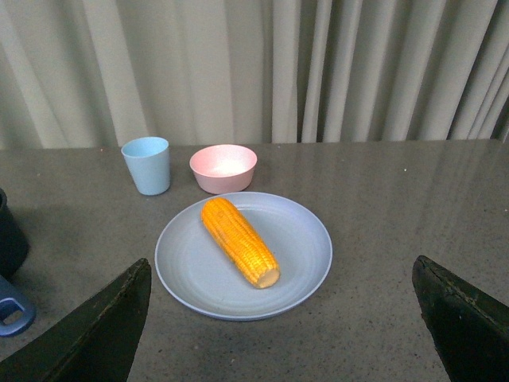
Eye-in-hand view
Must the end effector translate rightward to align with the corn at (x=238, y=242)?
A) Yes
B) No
B)
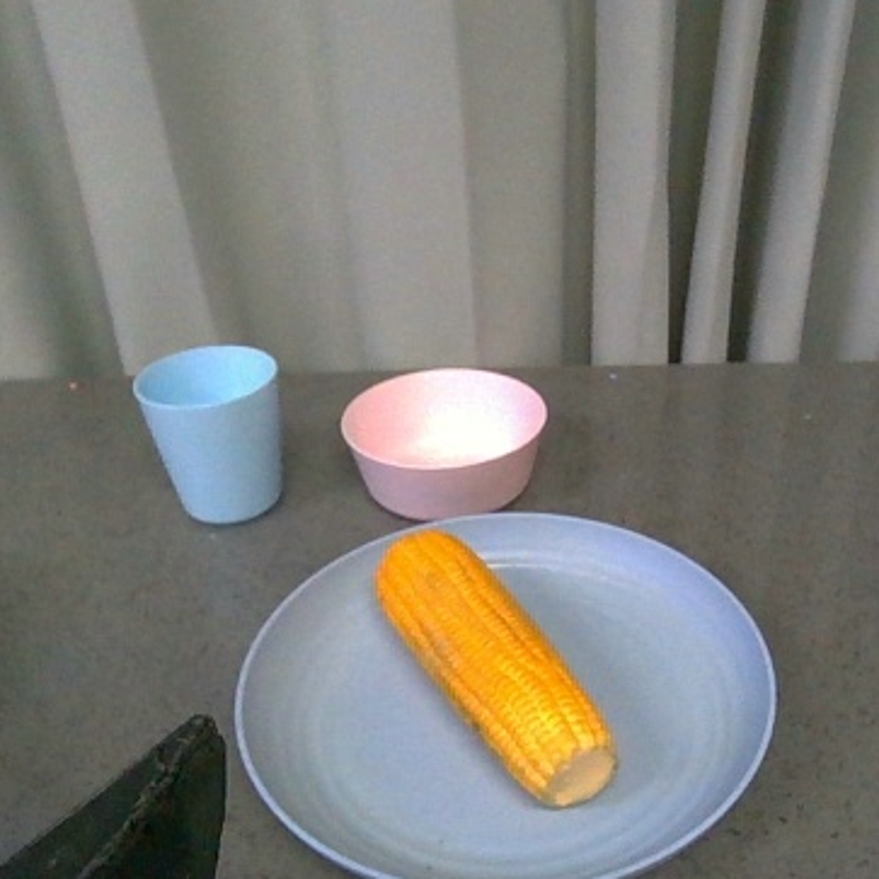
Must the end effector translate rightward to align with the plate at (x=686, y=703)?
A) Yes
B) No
A)
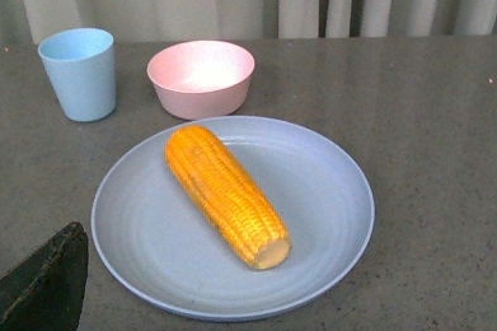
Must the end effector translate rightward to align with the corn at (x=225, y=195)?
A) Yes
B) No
B)
